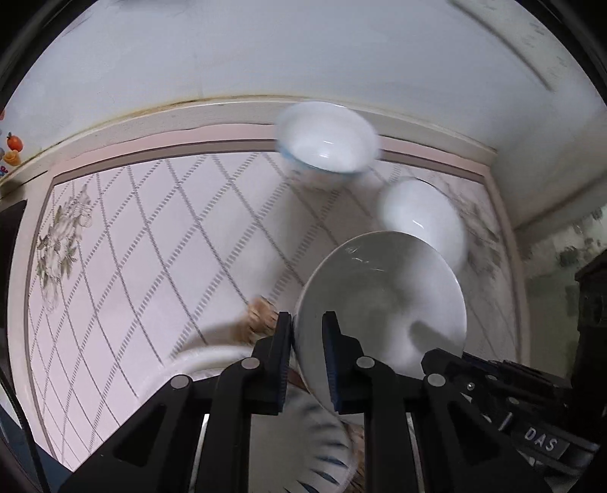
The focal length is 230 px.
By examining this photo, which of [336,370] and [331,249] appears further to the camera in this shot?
[331,249]

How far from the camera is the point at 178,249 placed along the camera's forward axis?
9.43 inches

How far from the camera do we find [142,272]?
224mm

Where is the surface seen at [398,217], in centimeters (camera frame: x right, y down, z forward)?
(11.4, -4.8, 26.4)

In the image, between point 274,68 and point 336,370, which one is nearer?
point 336,370

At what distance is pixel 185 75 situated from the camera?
8.03 inches

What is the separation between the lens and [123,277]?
0.715 feet

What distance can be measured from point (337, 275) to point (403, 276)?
5.1cm

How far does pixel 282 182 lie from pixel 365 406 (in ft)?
0.867

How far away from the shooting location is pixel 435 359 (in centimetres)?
12.4

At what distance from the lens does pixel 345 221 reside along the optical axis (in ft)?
0.921

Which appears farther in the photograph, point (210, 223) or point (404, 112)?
point (404, 112)

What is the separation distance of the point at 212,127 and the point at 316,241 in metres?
0.233

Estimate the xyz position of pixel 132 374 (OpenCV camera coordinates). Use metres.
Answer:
(-0.199, 0.136, 0.188)

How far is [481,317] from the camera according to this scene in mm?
277

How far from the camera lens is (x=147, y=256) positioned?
230 mm

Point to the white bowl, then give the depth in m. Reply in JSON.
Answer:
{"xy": [383, 303], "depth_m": 0.163}

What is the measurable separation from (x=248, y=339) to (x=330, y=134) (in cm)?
27.2
